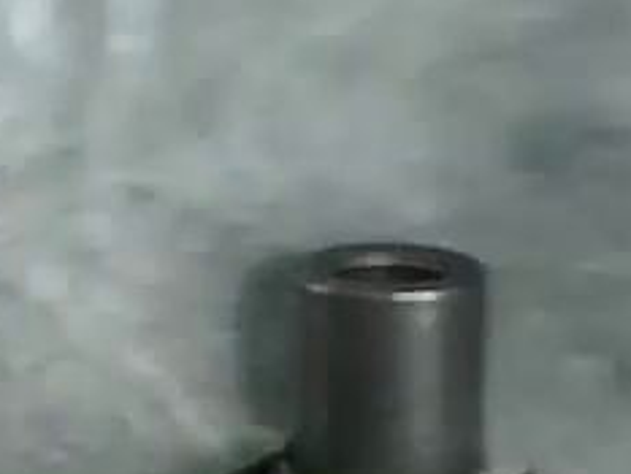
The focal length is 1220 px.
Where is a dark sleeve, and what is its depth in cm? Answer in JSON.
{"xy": [385, 361], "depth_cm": 10.9}
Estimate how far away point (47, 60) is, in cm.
12.1
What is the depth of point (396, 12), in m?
0.11
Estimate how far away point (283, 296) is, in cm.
12.3
